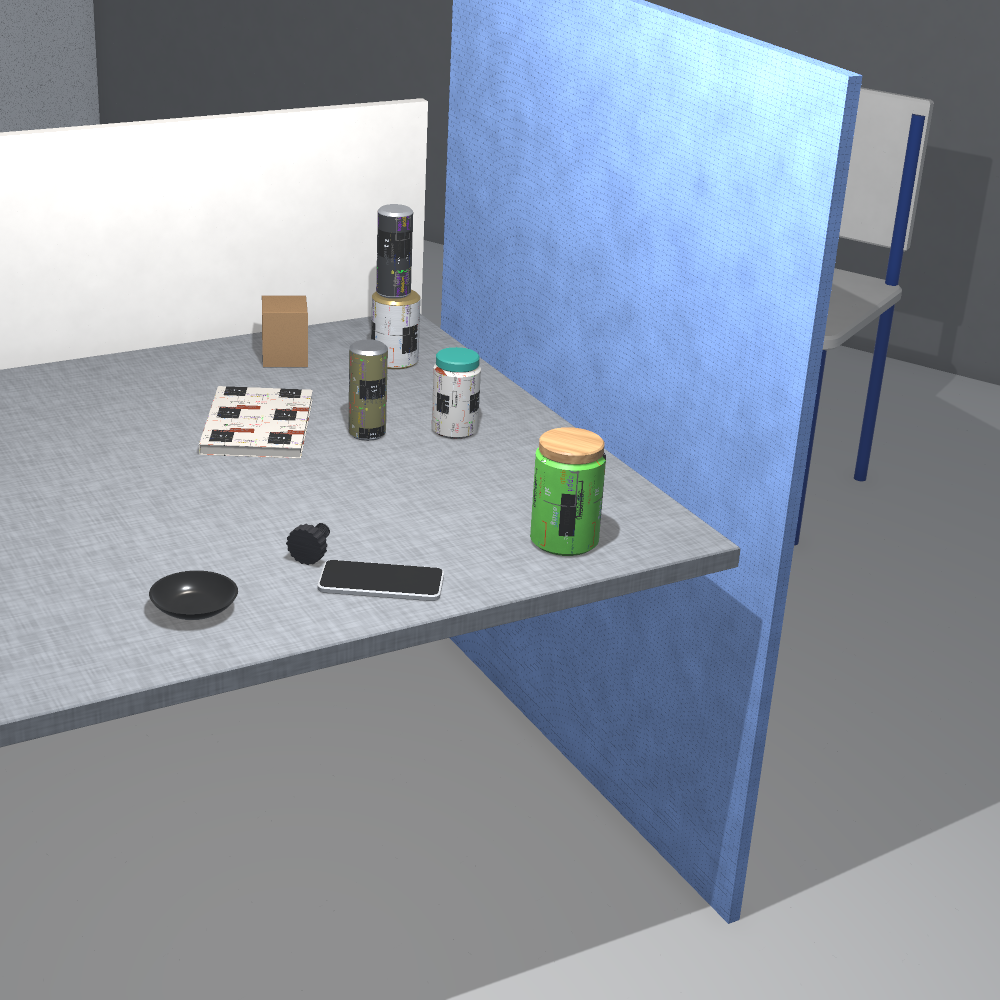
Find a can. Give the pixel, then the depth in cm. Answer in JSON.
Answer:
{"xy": [397, 328], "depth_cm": 258.8}

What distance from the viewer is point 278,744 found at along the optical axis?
9.173ft

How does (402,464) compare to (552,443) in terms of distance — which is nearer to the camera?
(552,443)

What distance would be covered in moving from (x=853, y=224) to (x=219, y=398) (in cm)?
169.2

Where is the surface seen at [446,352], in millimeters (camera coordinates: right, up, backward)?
(-75, 206, -2382)

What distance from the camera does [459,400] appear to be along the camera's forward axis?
2.372 meters

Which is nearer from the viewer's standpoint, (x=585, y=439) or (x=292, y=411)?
(x=585, y=439)

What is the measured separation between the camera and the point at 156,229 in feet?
8.439

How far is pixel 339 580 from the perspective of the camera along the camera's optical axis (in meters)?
2.013

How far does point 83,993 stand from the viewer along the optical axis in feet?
7.439

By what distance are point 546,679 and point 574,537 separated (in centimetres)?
76.2

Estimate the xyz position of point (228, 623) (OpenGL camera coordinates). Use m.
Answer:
(-0.307, -0.140, -1.929)

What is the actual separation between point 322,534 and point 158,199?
0.766 metres

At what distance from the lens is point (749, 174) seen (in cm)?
210.0

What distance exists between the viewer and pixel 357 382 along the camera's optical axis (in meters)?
2.345

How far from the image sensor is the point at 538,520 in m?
2.105

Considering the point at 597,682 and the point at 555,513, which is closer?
the point at 555,513

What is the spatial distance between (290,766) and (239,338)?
69.0 cm
